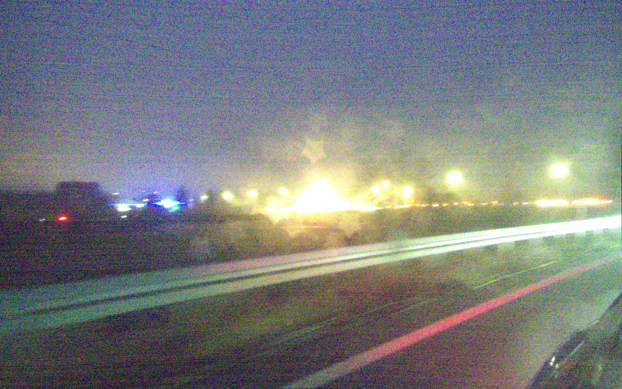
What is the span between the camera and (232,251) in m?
40.1

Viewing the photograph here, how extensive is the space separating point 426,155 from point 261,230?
41.6 m

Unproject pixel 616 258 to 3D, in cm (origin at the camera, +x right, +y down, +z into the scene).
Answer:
(711, 148, 738)

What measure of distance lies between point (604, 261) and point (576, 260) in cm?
50

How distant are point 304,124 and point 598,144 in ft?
156

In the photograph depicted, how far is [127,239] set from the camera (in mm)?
54205

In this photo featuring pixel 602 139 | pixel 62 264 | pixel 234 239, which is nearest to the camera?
pixel 62 264

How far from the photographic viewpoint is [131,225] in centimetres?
7193

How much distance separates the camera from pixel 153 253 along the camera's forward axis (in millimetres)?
38660

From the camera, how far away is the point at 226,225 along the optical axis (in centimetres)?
7685

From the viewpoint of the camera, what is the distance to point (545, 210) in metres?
78.0

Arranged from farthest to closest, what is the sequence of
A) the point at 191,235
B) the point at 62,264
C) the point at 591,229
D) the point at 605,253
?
the point at 191,235 > the point at 62,264 > the point at 591,229 > the point at 605,253

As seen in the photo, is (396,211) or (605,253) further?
(396,211)

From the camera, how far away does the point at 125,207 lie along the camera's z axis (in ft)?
234

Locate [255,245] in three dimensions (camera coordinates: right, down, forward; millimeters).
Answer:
(-7353, 7557, 46226)

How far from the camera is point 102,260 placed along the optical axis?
34.4m

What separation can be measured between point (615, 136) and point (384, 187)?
40579 millimetres

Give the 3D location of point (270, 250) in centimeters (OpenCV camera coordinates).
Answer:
(-457, 725, 4047)

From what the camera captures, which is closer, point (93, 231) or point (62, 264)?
point (62, 264)

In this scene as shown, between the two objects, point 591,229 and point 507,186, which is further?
point 507,186

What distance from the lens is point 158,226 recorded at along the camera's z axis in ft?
236

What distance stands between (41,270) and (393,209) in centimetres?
6736

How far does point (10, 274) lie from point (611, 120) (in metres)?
60.7
